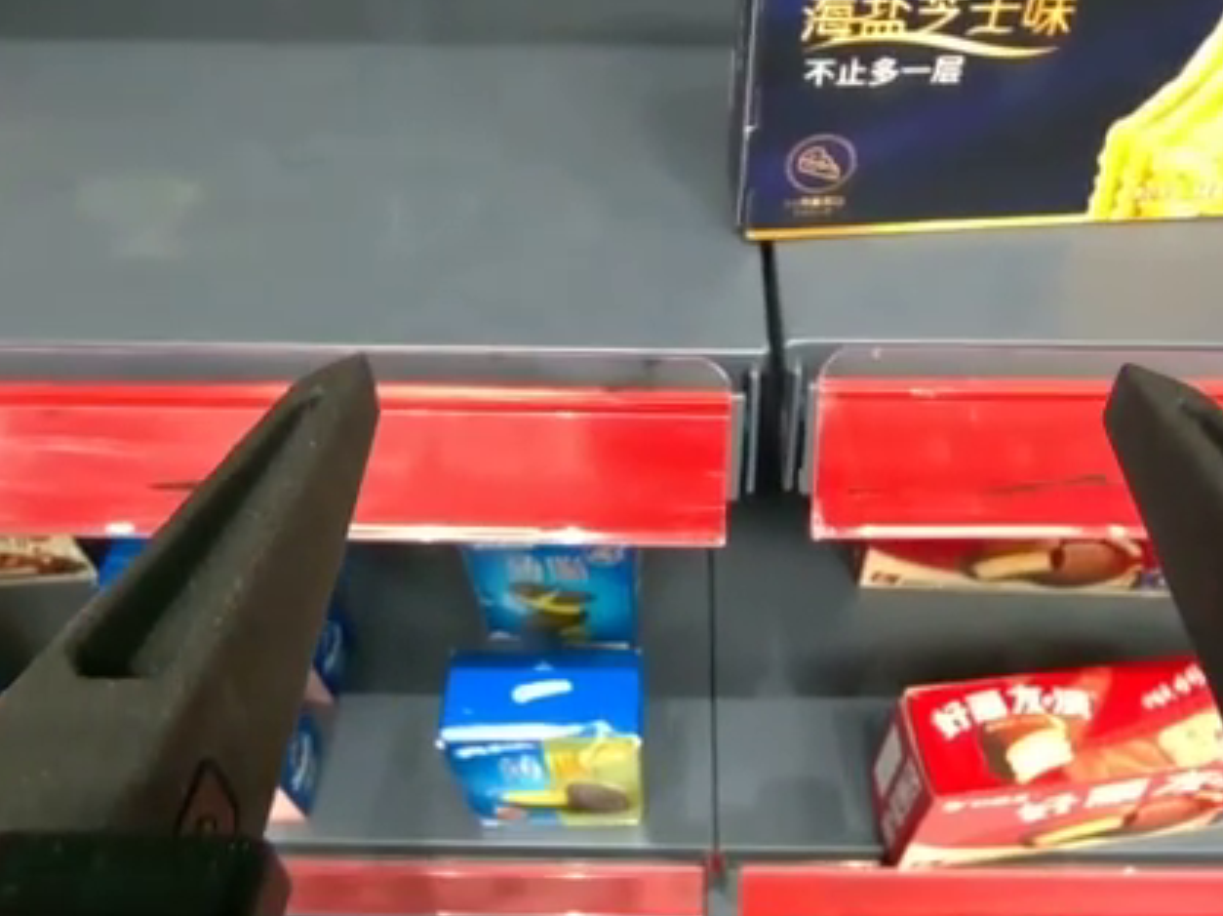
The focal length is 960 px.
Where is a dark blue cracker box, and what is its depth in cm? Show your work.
Pixel: (539, 727)
Endpoints: (440, 737), (639, 737)
Size in pixels = 639 − 440 = 199 px
Real size ≈ 9.4 cm
Distance from the camera = focal length × real size / size in pixels = 960 × 9.4 / 199 = 45.3 cm
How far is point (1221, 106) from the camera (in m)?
0.217
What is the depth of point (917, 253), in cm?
23.7
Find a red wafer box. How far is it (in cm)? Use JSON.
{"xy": [1057, 759], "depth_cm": 45.4}
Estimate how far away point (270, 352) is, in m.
0.226
